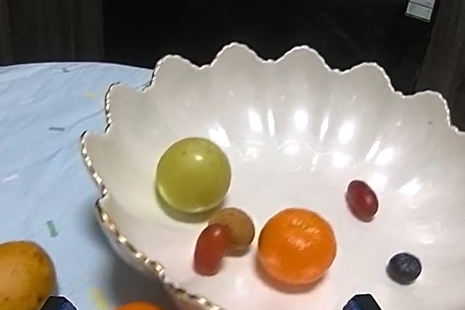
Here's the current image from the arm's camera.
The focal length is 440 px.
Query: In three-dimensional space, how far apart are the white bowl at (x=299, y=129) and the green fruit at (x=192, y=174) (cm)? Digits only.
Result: 13.6
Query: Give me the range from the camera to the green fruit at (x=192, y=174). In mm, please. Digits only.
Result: 265
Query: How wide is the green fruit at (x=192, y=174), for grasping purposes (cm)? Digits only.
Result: 4.6
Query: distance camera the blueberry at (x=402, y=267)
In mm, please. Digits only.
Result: 249
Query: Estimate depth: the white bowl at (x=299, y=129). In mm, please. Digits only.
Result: 363
